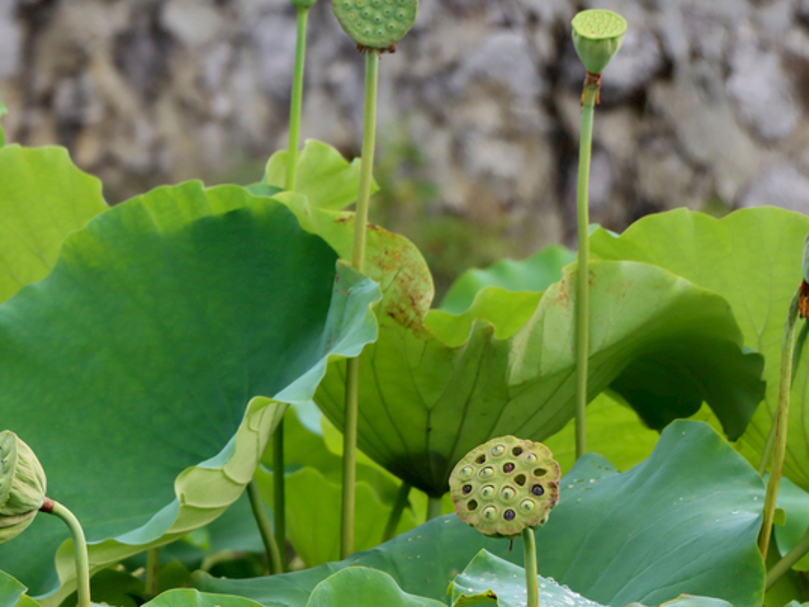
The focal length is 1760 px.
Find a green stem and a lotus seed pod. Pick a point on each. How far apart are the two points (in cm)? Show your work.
Green stem: at (359, 267), depth ≈ 158.5 cm
Lotus seed pod: at (3, 493), depth ≈ 128.7 cm
Offset across the image ≈ 34.5 cm
Depth offset = 158.5 − 128.7 = 29.8 cm
Total distance = √(offset across the image² + depth offset²) = √(34.5² + 29.8²) = 45.6 cm
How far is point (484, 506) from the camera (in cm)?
127.7
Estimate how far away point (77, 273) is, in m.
1.709
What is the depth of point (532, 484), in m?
1.276
